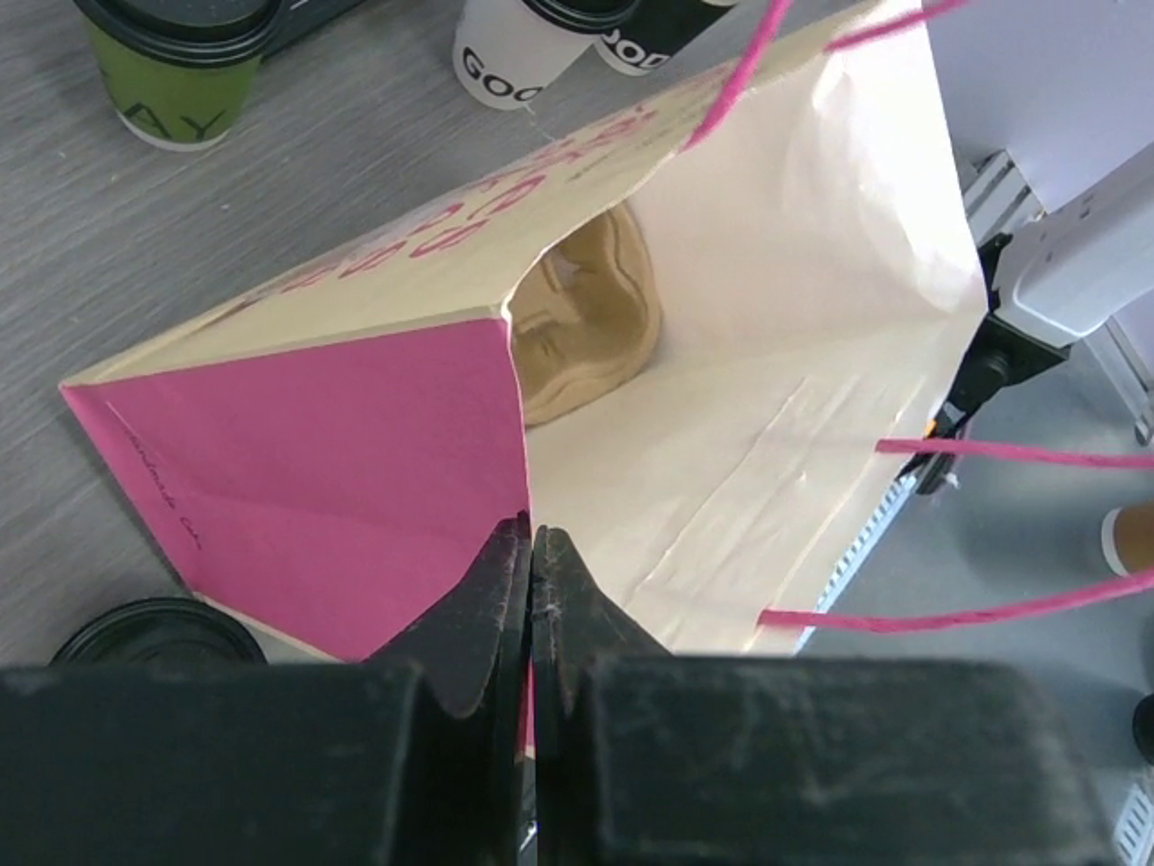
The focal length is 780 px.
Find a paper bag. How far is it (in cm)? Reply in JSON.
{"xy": [325, 459], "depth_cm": 19.3}
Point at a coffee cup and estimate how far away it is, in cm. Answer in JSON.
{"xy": [177, 49], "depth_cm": 31.3}
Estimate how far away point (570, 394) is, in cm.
37.8
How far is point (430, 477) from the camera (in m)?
0.163
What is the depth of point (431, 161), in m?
0.474
